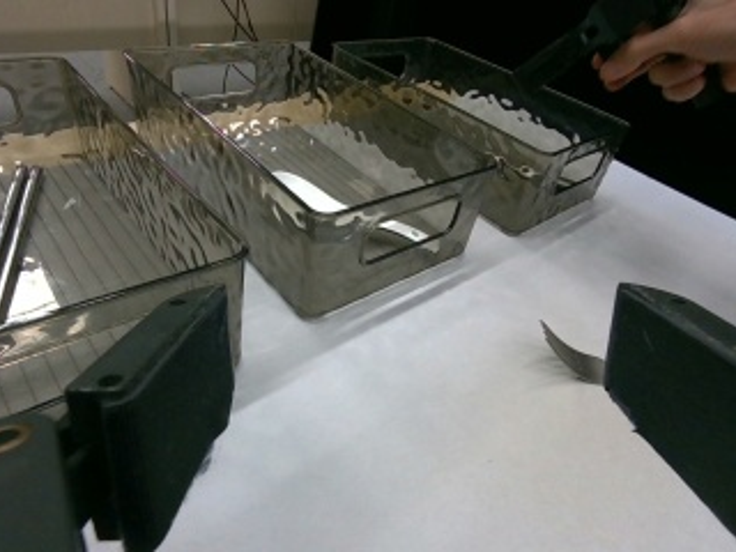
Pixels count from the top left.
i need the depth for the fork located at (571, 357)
0.304 m
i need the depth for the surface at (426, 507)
0.221 m
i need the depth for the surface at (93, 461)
0.064 m
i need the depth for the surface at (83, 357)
0.248 m
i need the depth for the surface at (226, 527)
0.201 m
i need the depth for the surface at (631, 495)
0.243 m
